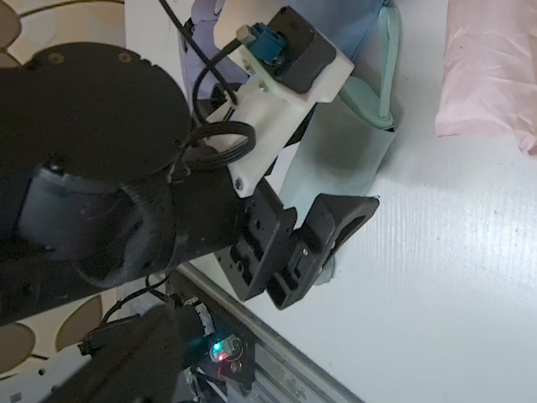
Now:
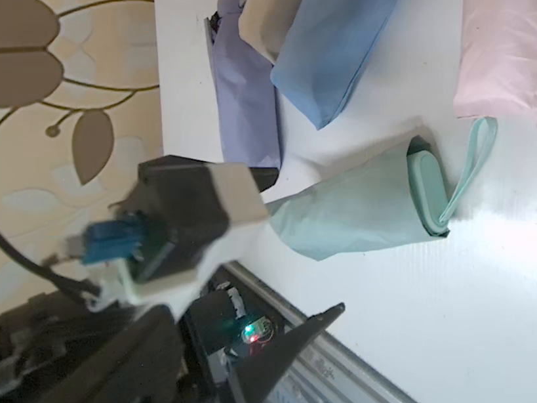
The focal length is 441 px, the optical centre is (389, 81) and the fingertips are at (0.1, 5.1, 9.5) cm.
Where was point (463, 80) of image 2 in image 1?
[445, 99]
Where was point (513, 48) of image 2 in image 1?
[497, 69]
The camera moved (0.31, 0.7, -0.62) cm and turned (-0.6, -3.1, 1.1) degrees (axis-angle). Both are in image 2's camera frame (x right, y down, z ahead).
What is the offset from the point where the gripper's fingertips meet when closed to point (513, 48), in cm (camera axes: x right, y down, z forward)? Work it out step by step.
Match in image 1: (497, 69)
Lens distortion: small, but non-square pixels can throw off triangulation
Estimated depth: about 23.6 cm
Right of the camera: about 6.6 cm
Down from the camera: about -1.6 cm
Offset = (right, down, depth) - fingertips = (6.6, -1.6, 23.6) - (0.1, 5.1, 9.5) = (6.5, -6.7, 14.1) cm
Is that point where the fingertips would close? no
